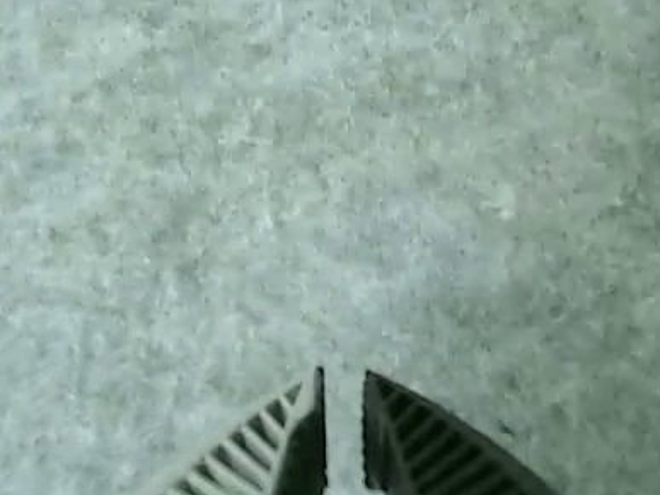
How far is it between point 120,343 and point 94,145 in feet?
0.164

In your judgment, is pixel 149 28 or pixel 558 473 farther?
pixel 149 28

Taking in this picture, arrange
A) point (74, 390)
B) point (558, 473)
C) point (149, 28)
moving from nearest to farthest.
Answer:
point (558, 473)
point (74, 390)
point (149, 28)

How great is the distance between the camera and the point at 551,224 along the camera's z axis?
0.554ft

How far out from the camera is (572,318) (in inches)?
6.41

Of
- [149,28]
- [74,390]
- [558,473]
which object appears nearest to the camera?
[558,473]

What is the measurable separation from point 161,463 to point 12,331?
49 millimetres

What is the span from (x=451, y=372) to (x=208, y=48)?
10.1cm

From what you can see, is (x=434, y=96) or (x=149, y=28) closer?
(x=434, y=96)

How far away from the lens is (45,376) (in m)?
0.184

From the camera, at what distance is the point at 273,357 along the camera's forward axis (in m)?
0.174

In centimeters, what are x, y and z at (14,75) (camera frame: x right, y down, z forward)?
(-8.0, -4.4, 20.8)

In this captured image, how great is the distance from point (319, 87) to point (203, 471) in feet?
0.370

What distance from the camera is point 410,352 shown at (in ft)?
0.552

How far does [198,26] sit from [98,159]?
4.2 centimetres

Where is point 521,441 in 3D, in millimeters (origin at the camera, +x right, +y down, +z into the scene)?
(40, 41, 158)

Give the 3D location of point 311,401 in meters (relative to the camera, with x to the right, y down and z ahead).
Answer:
(-0.003, 0.023, 0.116)

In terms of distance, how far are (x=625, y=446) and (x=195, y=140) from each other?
0.121 meters

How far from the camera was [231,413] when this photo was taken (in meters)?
0.172

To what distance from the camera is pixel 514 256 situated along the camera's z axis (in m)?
0.169

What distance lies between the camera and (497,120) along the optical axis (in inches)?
7.01

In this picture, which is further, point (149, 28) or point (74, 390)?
point (149, 28)

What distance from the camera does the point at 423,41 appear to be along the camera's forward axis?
18.7 cm
